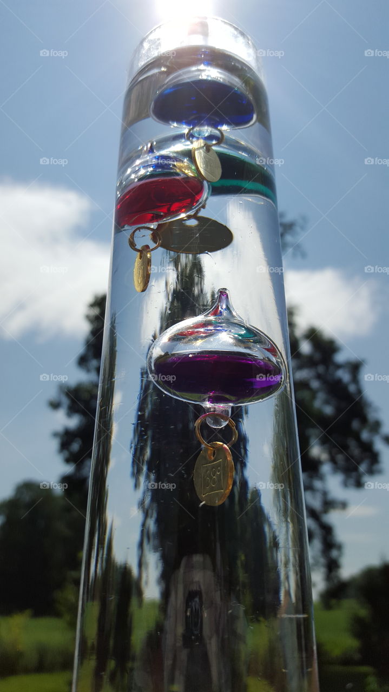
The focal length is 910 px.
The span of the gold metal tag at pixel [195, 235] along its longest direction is 1.7 cm.
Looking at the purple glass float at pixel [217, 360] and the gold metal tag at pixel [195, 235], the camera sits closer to the purple glass float.
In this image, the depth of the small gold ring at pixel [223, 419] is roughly 18.2 cm.
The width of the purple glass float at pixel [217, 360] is 2.6 cm.
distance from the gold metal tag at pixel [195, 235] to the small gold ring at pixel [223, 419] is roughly 4.9 cm
